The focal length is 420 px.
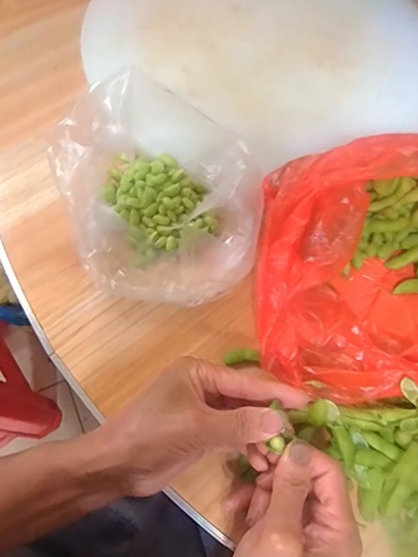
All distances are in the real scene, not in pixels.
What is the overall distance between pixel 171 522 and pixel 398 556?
7.57 inches

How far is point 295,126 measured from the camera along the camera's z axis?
0.460 metres

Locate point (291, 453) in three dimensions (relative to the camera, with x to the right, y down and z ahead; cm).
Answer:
(5.7, 12.0, 28.8)

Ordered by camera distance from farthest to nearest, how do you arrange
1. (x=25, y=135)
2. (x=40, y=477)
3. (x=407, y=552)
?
(x=25, y=135) → (x=407, y=552) → (x=40, y=477)

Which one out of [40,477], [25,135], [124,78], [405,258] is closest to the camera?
[40,477]

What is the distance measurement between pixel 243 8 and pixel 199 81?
0.425 feet

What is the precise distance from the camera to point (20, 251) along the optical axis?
41.0cm

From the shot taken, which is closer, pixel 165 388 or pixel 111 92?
pixel 165 388

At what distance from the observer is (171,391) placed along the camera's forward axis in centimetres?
30.5

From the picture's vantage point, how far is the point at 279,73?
0.489m

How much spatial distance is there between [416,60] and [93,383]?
1.644 ft

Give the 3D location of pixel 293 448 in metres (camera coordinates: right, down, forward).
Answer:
(0.058, 0.116, 0.290)

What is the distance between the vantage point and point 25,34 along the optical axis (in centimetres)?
51.2

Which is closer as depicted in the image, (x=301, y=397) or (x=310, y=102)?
(x=301, y=397)

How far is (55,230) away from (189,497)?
0.275m

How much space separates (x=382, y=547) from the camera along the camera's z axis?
1.067ft

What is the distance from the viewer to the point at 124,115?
0.384 meters

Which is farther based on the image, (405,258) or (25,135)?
(25,135)

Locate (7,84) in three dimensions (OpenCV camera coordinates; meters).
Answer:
(-0.232, -0.223, 0.485)

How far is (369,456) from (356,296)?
144 mm

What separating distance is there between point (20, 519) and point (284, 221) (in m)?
0.304

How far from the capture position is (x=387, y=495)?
0.326 metres

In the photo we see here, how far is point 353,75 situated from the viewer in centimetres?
48.4
